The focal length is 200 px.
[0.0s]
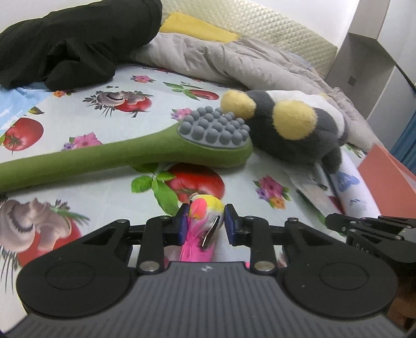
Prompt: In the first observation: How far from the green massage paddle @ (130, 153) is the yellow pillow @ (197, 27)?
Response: Roughly 1.61 m.

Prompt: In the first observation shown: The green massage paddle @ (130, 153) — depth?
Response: Roughly 0.19 m.

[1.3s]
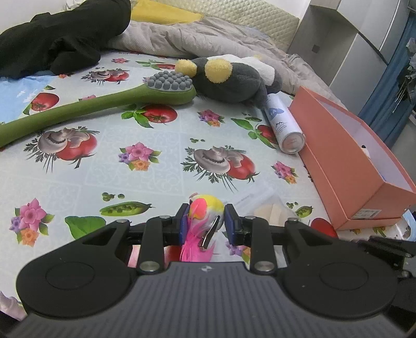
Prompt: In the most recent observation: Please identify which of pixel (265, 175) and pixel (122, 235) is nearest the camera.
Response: Pixel (122, 235).

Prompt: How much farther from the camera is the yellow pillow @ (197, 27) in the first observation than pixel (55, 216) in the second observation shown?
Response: 1.17 m.

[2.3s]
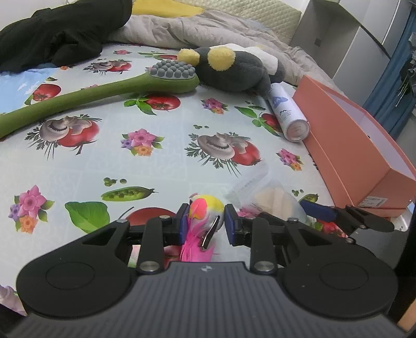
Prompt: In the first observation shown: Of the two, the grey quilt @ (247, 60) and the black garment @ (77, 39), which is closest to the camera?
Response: The black garment.

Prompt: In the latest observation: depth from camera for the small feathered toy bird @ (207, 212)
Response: Roughly 0.14 m.

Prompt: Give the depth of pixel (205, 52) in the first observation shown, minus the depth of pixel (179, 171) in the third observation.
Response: 0.24 m.

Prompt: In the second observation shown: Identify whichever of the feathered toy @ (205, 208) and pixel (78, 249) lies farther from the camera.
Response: The feathered toy @ (205, 208).

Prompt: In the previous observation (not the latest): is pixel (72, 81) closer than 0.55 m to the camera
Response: Yep.

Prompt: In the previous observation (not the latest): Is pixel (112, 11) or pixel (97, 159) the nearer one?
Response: Pixel (97, 159).

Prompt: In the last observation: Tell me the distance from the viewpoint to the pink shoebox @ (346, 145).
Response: Roughly 0.28 m.

